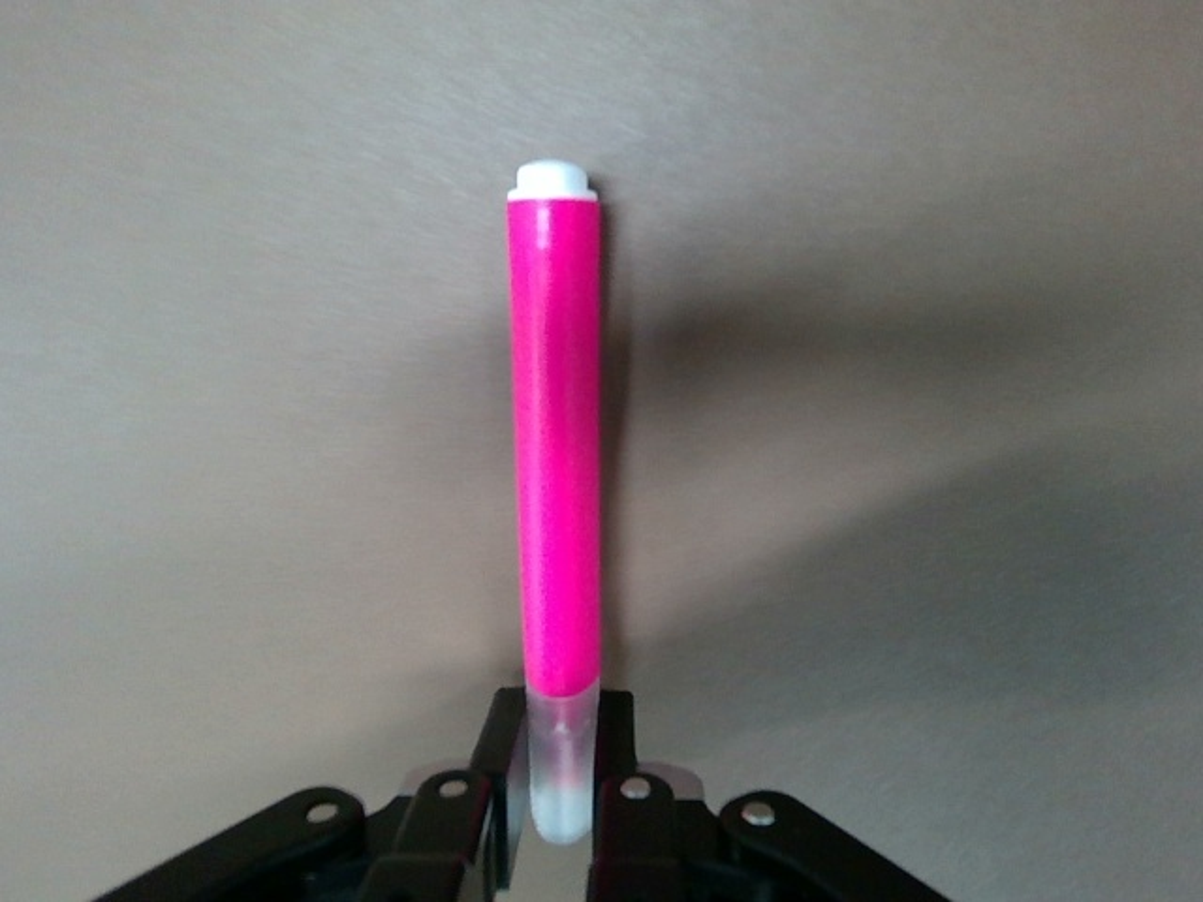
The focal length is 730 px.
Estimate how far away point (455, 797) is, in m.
0.12
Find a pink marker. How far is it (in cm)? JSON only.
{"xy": [553, 205], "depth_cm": 11.8}
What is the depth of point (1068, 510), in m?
0.14
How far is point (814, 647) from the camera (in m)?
0.16
